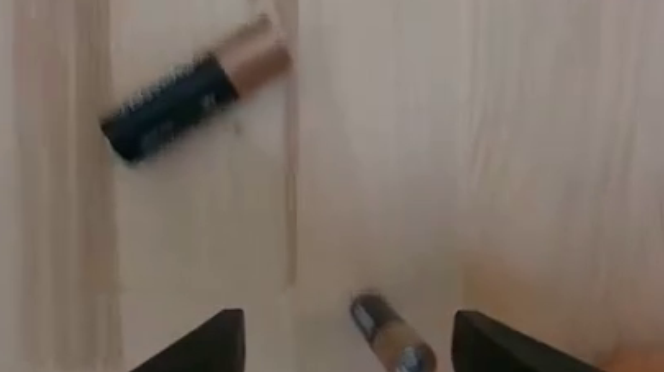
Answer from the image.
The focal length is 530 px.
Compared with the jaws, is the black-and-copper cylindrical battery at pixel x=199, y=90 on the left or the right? left
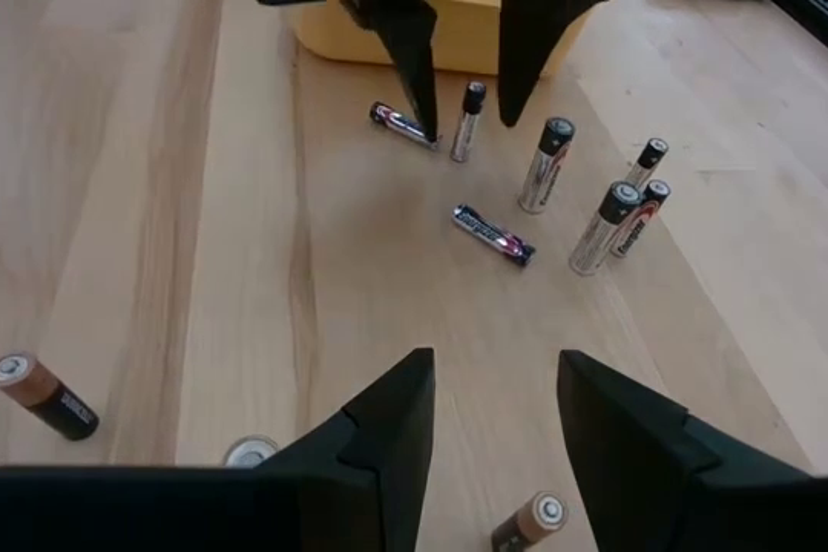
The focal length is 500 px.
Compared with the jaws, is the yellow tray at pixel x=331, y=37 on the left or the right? left
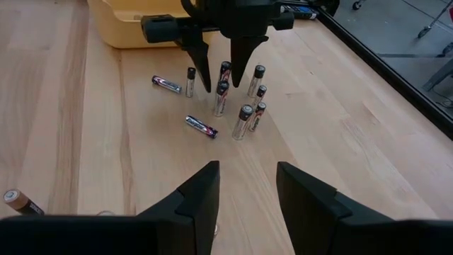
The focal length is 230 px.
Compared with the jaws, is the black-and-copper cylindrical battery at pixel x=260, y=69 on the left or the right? right
